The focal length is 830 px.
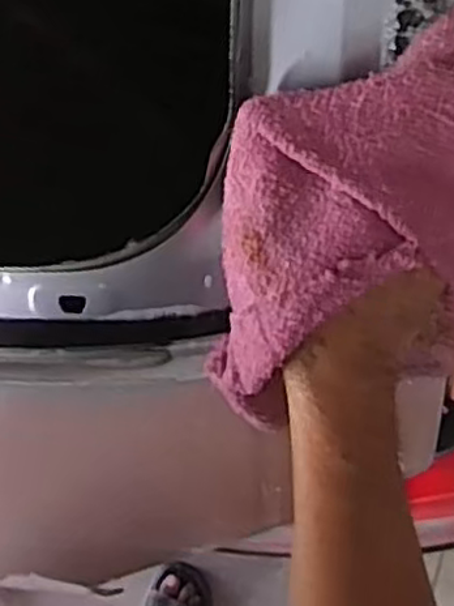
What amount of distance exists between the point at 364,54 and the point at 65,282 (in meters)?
0.189

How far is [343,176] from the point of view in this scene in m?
0.353

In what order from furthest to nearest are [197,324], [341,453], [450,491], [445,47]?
[450,491], [197,324], [341,453], [445,47]

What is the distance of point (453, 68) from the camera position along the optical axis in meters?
0.347

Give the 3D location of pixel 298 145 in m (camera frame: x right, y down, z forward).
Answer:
(0.031, -0.069, 0.357)

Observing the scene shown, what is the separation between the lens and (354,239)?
0.362 metres

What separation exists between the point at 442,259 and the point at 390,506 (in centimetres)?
12.8

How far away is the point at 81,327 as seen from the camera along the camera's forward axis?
0.444 m

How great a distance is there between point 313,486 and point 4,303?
0.181 metres

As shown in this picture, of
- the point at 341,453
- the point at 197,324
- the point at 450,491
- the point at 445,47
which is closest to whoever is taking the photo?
the point at 445,47

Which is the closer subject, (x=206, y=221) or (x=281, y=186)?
(x=281, y=186)

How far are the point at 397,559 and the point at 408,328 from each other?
0.113 meters

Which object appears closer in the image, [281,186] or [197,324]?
[281,186]

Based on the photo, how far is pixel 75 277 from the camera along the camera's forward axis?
0.431 meters

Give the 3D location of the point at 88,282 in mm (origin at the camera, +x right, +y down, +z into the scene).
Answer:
(-71, -11, 432)

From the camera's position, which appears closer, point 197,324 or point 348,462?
point 348,462

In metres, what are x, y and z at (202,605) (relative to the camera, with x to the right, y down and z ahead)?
(-0.038, 0.490, 1.424)

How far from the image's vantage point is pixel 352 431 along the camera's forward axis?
1.317ft

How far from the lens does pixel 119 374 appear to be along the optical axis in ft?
1.503

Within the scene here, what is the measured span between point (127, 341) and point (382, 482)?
150mm

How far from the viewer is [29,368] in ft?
1.498

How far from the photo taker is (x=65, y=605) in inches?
55.65

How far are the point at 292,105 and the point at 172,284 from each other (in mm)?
120
